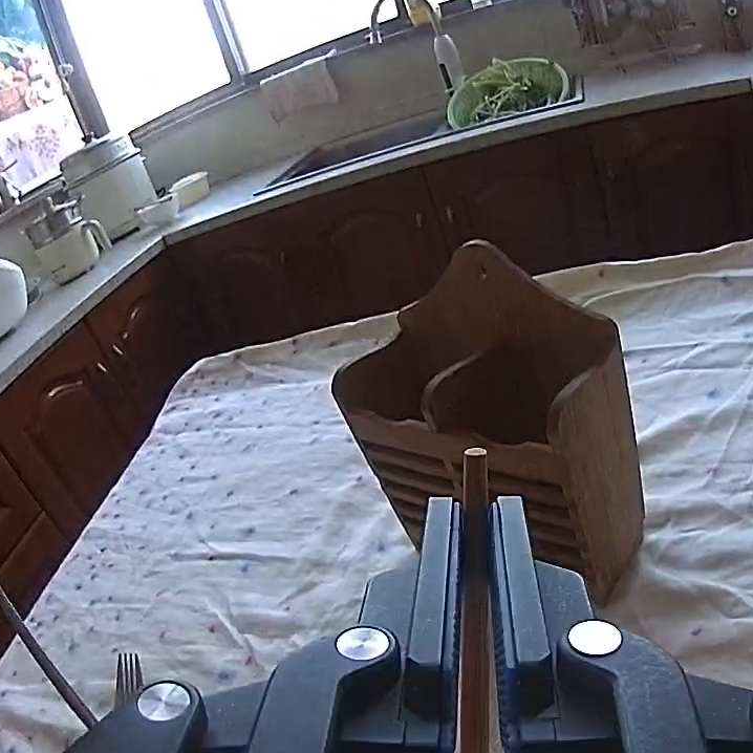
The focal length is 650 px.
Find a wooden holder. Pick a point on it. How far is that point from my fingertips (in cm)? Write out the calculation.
Where the fingertips would meet: at (471, 527), depth ~ 12.9 cm
Wooden holder: at (496, 364), depth ~ 34.4 cm
Ahead = object depth - fingertip depth = 34.4 - 12.9 = 21.5 cm
Right of the fingertips ~ 1.5 cm
Down from the fingertips ~ -2.8 cm
Total distance = sqrt(ahead**2 + right**2 + down**2) = sqrt(21.5**2 + 1.5**2 + (-2.8)**2) = 21.7 cm
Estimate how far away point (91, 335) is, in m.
1.25
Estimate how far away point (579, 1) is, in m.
1.41
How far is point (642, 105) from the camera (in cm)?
118.8
